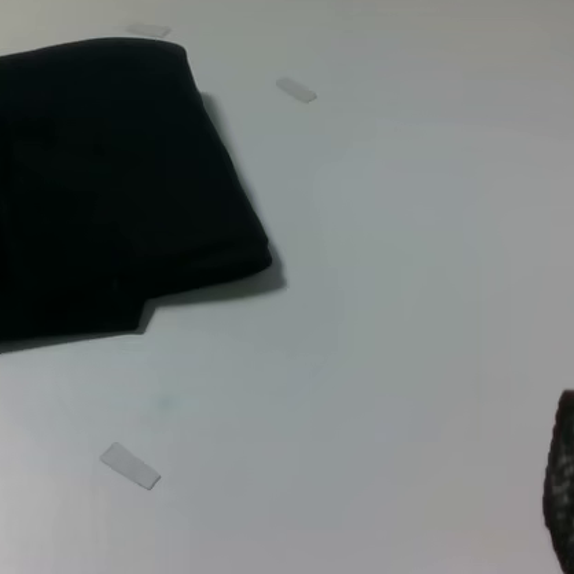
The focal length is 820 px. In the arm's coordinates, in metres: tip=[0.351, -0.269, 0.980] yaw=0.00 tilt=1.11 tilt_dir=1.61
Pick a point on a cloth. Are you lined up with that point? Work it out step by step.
Cloth: pixel (26, 195)
Going straight down, the gripper lands: below the picture
Error right in the picture ≈ -0.116 m
Error up in the picture ≈ 0.273 m
Picture right, in the arm's axes = (cos(yaw), sin(yaw)) = (cos(0.00), sin(0.00)) = (1.000, 0.000)
Picture up, in the arm's axes = (-sin(yaw), cos(yaw)) = (0.000, 1.000)
Move = error right × picture right + error up × picture up = -0.116 × (1.000, 0.000) + 0.273 × (0.000, 1.000) = (-0.116, 0.273) m
Goal = tip + move = (0.351, -0.269) + (-0.116, 0.273) = (0.235, 0.004) m
Distance to move = √((-0.116)² + 0.273²) = 0.297 m
Lined up (within 0.02 m)? 0.297 ≥ 0.02, so no
